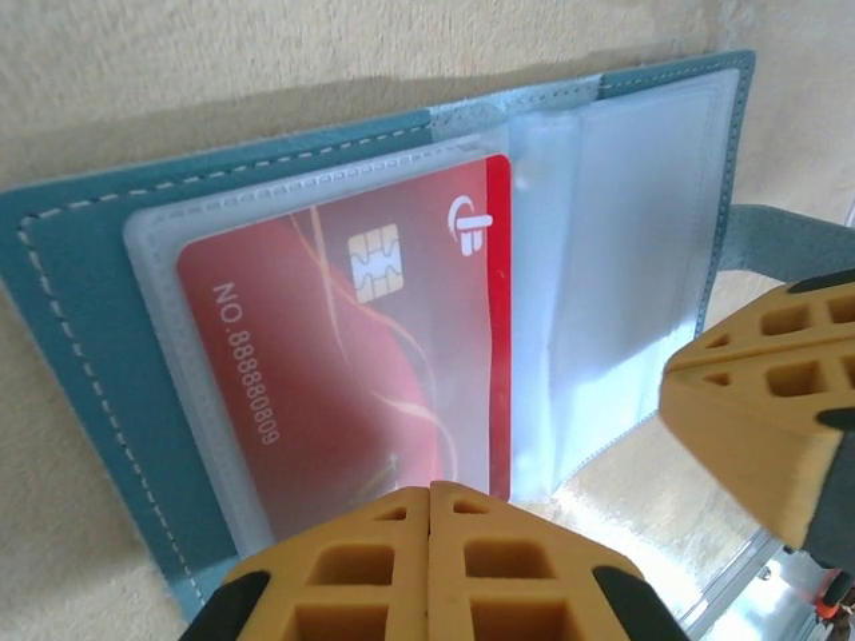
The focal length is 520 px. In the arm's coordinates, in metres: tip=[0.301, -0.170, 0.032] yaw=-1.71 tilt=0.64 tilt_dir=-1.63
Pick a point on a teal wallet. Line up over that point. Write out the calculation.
Teal wallet: at (67, 270)
Where the gripper would land: (385, 466)
Gap right in the picture ≈ -0.043 m
Gap up in the picture ≈ 0.048 m
Picture right, in the arm's axes = (cos(yaw), sin(yaw)) = (cos(-1.71), sin(-1.71)) = (-0.139, -0.990)
Picture up, in the arm's axes = (-sin(yaw), cos(yaw)) = (0.990, -0.139)
Move = gap right · picture right + gap up · picture up = -0.043 · (-0.139, -0.990) + 0.048 · (0.990, -0.139) = (0.053, 0.036) m
Target = tip + move = (0.301, -0.170) + (0.053, 0.036) = (0.354, -0.134) m
Length of the move = √(0.053² + 0.036²) = 0.064 m
Already lined up (within 0.02 m)? 0.064 ≥ 0.02, so no
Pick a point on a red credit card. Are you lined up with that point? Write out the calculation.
Red credit card: at (352, 314)
Where the gripper would land: (385, 466)
Gap right in the picture ≈ -0.006 m
Gap up in the picture ≈ 0.035 m
Picture right, in the arm's axes = (cos(yaw), sin(yaw)) = (cos(-1.71), sin(-1.71)) = (-0.139, -0.990)
Picture up, in the arm's axes = (-sin(yaw), cos(yaw)) = (0.990, -0.139)
Move = gap right · picture right + gap up · picture up = -0.006 · (-0.139, -0.990) + 0.035 · (0.990, -0.139) = (0.035, 0.001) m
Target = tip + move = (0.301, -0.170) + (0.035, 0.001) = (0.336, -0.169) m
Length of the move = √(0.035² + 0.001²) = 0.035 m
Lined up (within 0.02 m)? 0.035 ≥ 0.02, so no
